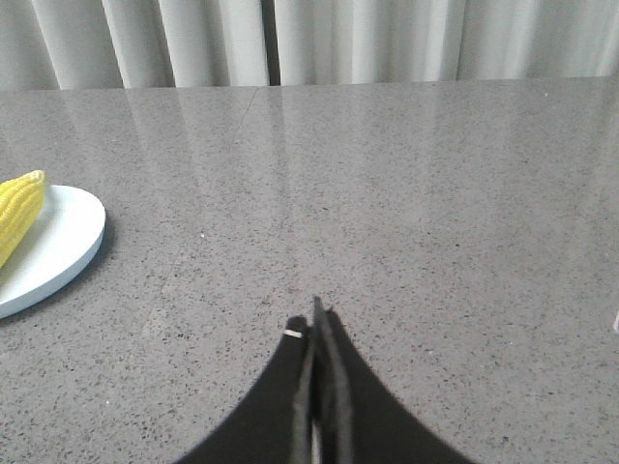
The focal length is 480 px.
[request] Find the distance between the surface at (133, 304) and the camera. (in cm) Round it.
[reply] Close to 36 cm.
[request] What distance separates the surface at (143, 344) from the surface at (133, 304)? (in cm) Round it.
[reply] About 4 cm apart.
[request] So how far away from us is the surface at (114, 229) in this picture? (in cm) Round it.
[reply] It's roughly 44 cm from the lens.
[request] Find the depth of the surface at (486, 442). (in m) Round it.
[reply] Roughly 0.26 m.
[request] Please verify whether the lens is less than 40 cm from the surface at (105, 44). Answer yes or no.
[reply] no
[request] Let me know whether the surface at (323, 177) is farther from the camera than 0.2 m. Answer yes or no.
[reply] yes
